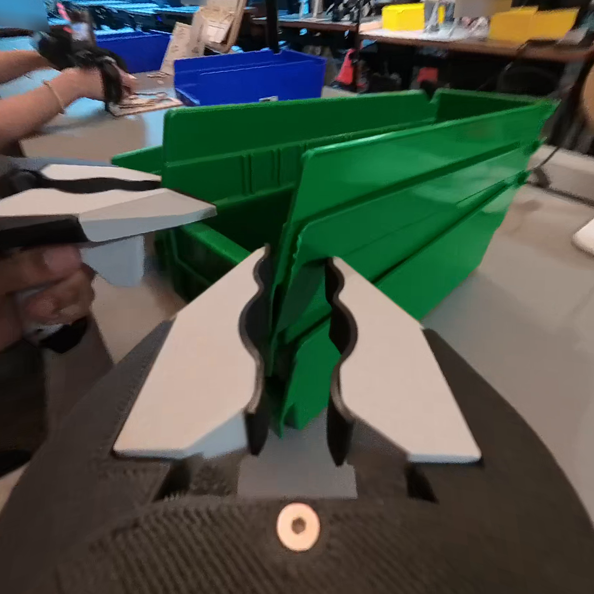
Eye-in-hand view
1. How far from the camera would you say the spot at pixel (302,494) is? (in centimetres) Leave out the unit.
21.8
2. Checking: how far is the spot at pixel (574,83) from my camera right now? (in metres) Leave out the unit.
1.641
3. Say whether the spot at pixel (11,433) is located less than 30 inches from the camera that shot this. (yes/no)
No.
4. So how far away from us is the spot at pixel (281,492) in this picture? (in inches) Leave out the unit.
8.6
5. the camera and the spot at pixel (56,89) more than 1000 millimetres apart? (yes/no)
No.
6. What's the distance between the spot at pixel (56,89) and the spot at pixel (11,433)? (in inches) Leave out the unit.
37.2
